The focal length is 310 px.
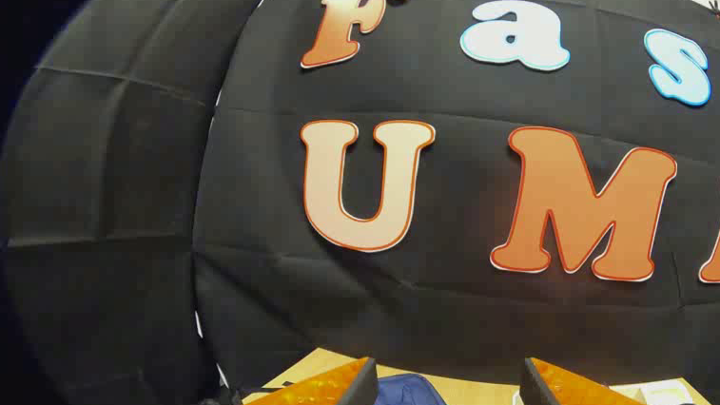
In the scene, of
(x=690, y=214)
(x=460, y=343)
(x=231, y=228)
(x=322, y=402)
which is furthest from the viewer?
(x=231, y=228)

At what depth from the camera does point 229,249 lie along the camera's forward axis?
2.649 feet

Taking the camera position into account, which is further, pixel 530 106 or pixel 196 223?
pixel 196 223

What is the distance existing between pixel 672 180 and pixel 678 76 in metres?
0.278

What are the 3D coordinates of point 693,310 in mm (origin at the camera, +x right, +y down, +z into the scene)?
(665, 258, 297)

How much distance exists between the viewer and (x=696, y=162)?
0.308 metres

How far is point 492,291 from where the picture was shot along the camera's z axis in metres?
0.571

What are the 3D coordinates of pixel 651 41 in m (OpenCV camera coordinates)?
(0.586, -0.438, 0.340)

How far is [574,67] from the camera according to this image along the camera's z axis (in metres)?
0.447

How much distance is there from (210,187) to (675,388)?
1.232 m

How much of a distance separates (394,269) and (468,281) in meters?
0.170

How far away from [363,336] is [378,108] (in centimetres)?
64.2

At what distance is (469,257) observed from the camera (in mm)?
585

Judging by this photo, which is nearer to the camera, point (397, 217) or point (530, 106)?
point (530, 106)

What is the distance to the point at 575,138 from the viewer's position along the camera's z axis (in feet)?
1.501

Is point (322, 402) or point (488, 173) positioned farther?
point (488, 173)

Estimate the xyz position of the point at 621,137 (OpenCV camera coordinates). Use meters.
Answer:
(0.482, -0.156, 0.409)

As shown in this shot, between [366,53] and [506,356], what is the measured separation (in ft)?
2.886

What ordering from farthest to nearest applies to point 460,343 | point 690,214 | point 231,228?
point 231,228 → point 460,343 → point 690,214

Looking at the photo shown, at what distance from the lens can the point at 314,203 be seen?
0.723 metres

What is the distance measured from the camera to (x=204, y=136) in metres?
0.801

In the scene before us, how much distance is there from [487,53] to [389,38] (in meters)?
0.233

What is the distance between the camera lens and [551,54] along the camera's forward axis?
461 millimetres
